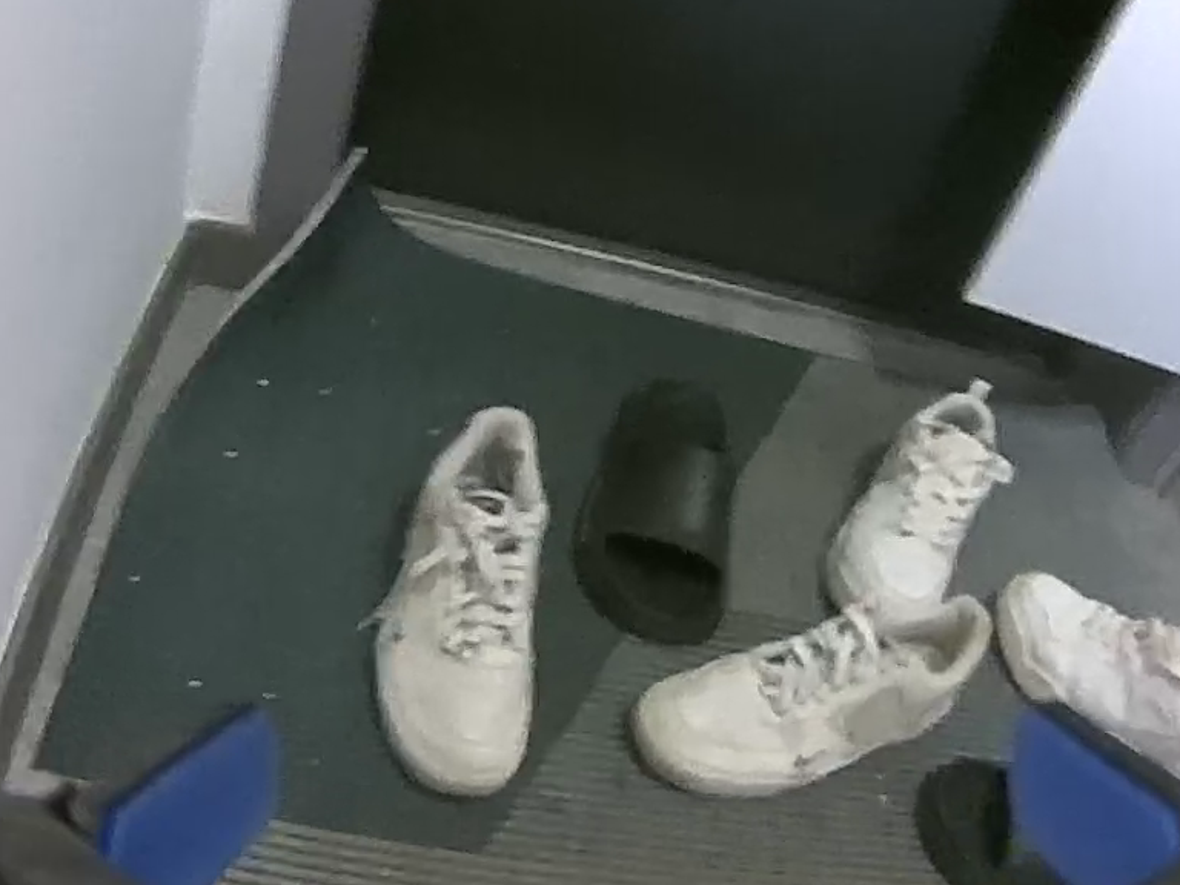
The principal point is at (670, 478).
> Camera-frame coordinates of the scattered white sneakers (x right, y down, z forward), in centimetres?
(-11.9, 9.4, 72.4)
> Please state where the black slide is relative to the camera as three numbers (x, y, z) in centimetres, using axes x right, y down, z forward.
(0.5, 4.2, 88.5)
